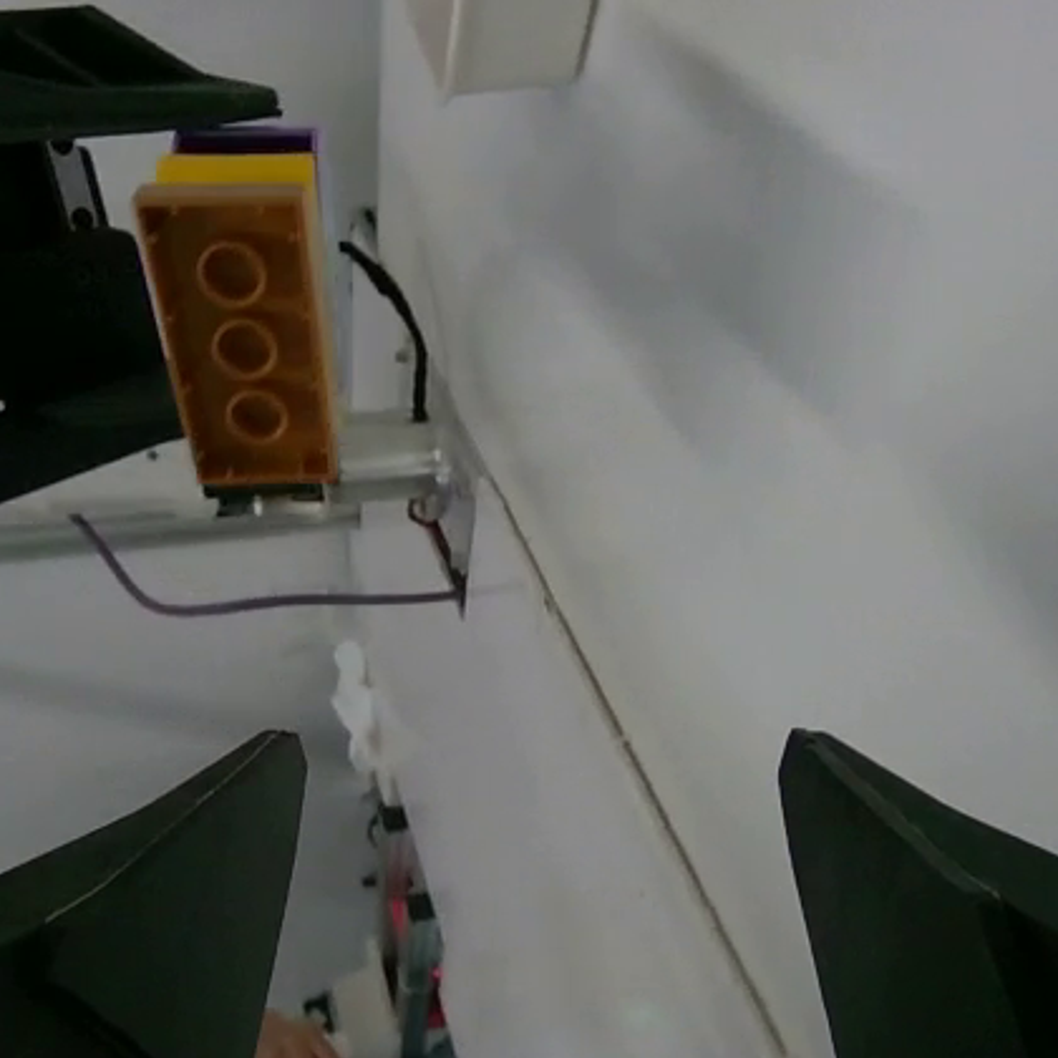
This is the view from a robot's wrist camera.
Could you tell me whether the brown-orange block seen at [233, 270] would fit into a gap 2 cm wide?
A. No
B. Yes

A

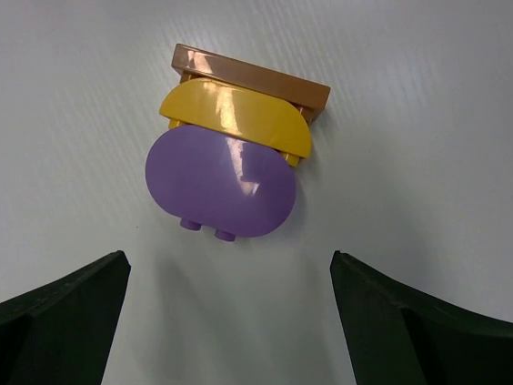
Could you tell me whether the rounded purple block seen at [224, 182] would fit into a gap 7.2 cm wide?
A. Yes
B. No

A

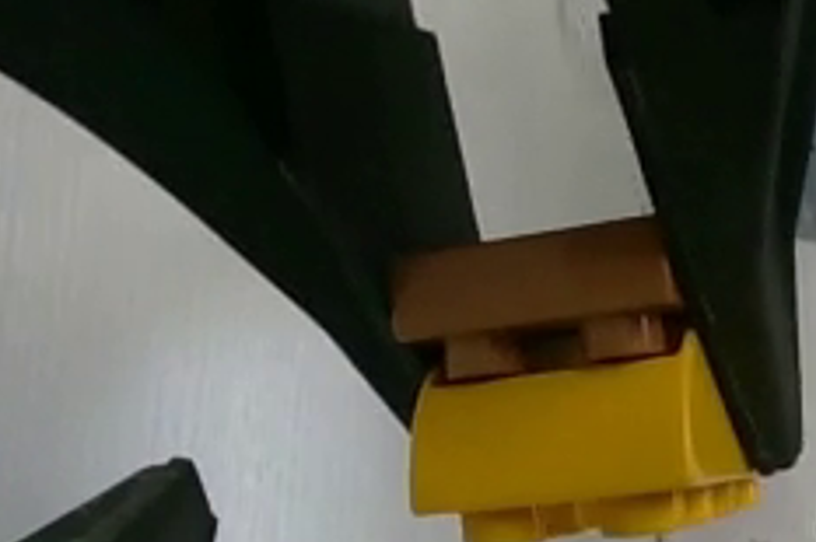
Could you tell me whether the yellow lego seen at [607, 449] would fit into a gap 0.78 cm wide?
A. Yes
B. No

B

